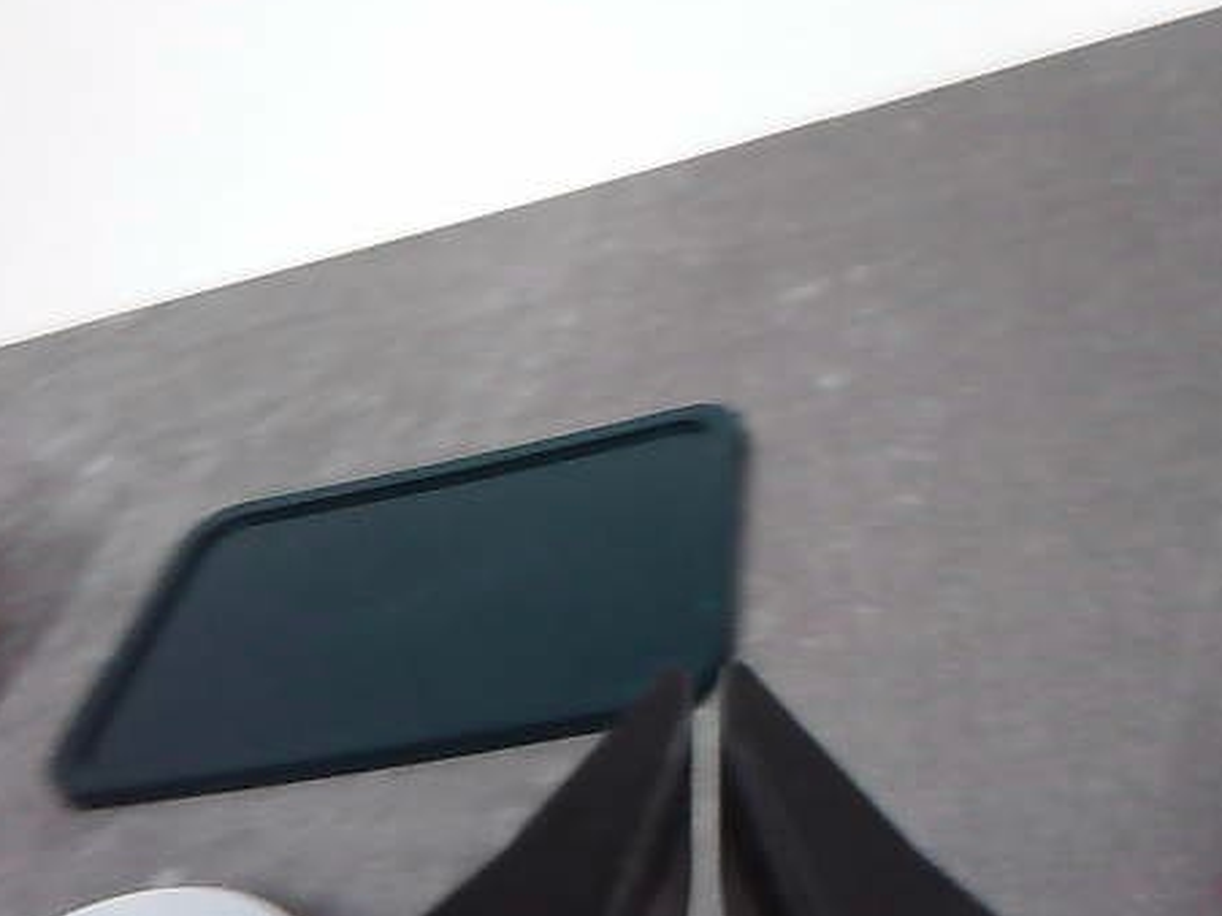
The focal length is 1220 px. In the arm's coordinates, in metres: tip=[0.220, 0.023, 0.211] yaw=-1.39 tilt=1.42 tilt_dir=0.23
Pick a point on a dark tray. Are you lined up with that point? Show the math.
Dark tray: at (421, 611)
Spot straight below the gripper: below the picture
Offset right in the picture ≈ -0.175 m
Offset up in the picture ≈ 0.277 m
Picture right, in the arm's axes = (cos(yaw), sin(yaw)) = (cos(-1.39), sin(-1.39)) = (0.180, -0.984)
Picture up, in the arm's axes = (-sin(yaw), cos(yaw)) = (0.984, 0.180)
Move = offset right · picture right + offset up · picture up = -0.175 · (0.180, -0.984) + 0.277 · (0.984, 0.180) = (0.241, 0.222) m
Goal = tip + move = (0.220, 0.023) + (0.241, 0.222) = (0.461, 0.245) m
Distance to move = √(0.241² + 0.222²) = 0.328 m
Lined up (within 0.02 m)? 0.328 ≥ 0.02, so no
